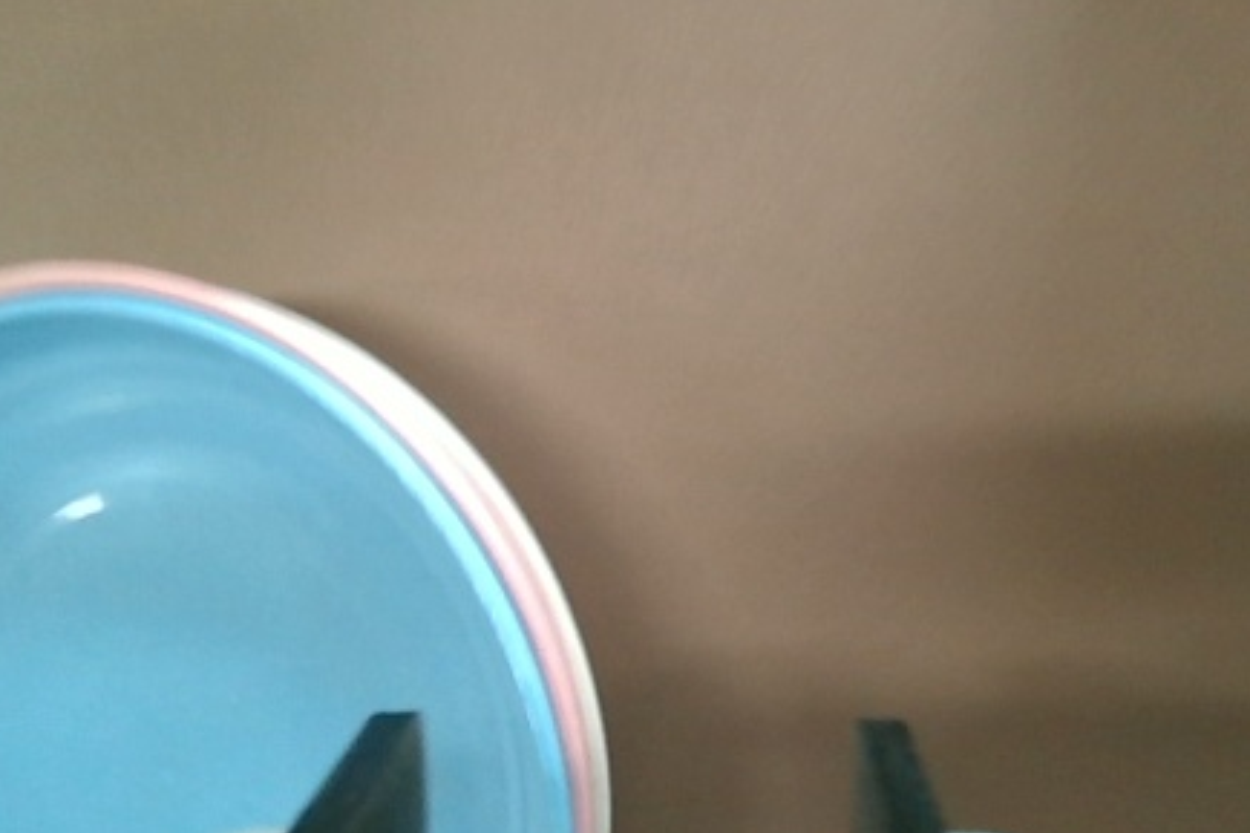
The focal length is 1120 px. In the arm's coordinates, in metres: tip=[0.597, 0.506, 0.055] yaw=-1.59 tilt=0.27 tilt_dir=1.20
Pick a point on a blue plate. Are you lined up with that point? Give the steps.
Blue plate: at (119, 572)
Where the gripper would land: (738, 661)
Gap right in the image ≈ -0.122 m
Gap up in the image ≈ 0.019 m
Image right, in the arm's axes = (cos(yaw), sin(yaw)) = (cos(-1.59), sin(-1.59)) = (-0.019, -1.000)
Image up, in the arm's axes = (-sin(yaw), cos(yaw)) = (1.000, -0.019)
Move = gap right × image right + gap up × image up = -0.122 × (-0.019, -1.000) + 0.019 × (1.000, -0.019) = (0.021, 0.122) m
New position = tip + move = (0.597, 0.506) + (0.021, 0.122) = (0.618, 0.628) m
Distance to move = √(0.021² + 0.122²) = 0.124 m
Lined up (within 0.02 m)? 0.124 ≥ 0.02, so no
